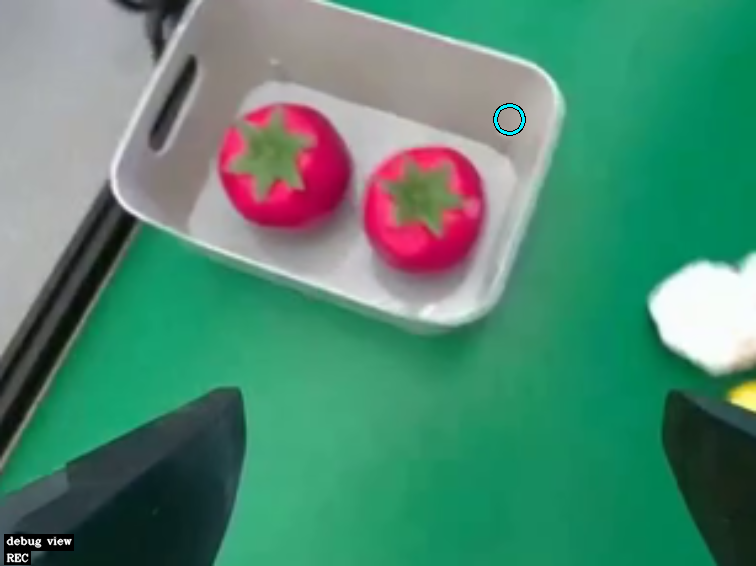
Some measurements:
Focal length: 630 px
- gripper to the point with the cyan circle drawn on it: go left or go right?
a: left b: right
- b
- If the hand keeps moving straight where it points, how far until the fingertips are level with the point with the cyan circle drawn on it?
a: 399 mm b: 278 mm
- b
